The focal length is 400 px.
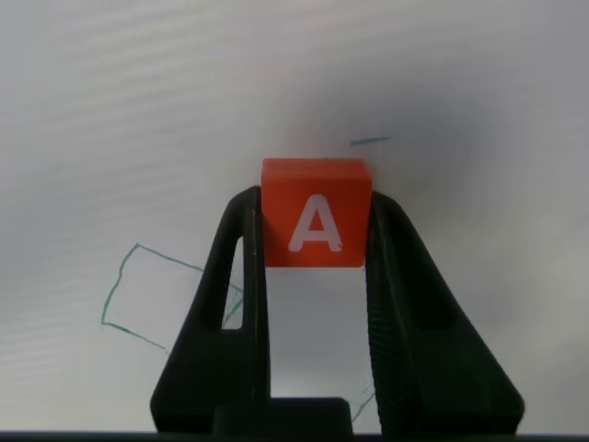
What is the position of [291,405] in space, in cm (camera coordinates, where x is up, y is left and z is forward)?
(-2.9, 0.1, 6.2)

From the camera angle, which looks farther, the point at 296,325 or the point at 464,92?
the point at 296,325

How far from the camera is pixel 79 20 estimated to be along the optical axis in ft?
0.31

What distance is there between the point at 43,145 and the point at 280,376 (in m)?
0.11

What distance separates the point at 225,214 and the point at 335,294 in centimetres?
4.5

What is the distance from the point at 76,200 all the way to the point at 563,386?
0.577 feet

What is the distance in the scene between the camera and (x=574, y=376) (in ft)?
0.46

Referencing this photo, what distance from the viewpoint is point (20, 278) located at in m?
0.13

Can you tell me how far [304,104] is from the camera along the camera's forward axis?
103 mm

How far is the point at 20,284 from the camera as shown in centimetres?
13.1

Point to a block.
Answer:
[313,226]

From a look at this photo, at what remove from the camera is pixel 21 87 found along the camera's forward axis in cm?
10.2

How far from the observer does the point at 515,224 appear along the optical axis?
0.381 ft

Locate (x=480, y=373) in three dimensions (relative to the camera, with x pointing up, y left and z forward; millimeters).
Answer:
(-26, -32, 70)

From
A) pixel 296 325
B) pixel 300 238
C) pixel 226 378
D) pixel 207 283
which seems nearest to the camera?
pixel 226 378

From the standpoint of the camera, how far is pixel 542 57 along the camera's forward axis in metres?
0.10

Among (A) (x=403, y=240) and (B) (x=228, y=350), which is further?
(A) (x=403, y=240)

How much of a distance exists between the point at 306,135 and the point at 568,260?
8.7 cm
